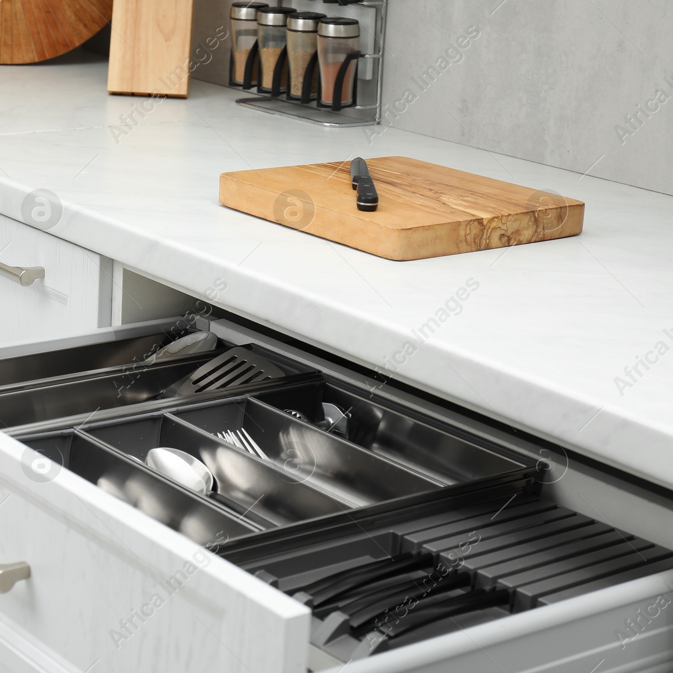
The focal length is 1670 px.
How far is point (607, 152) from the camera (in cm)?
188.7
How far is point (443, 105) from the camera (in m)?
2.089
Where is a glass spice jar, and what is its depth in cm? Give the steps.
Position in the image: (335, 57)
Edges: (331, 104), (339, 17)
Apparent size = sqrt((339 - 331)^2 + (104 - 17)^2) = 87 px
Actual size: about 11.1 cm
Depth = focal length * actual size / apparent size = 1670 * 11.1 / 87 = 213.1 cm
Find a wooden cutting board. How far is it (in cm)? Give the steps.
Position in the image: (403, 208)
Edges: (219, 193), (579, 220)
Apparent size = sqrt((579 - 219)^2 + (220 - 193)^2) = 361 px
Actual size: about 34.7 cm
Depth = focal length * actual size / apparent size = 1670 * 34.7 / 361 = 160.5 cm
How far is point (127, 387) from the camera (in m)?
1.577
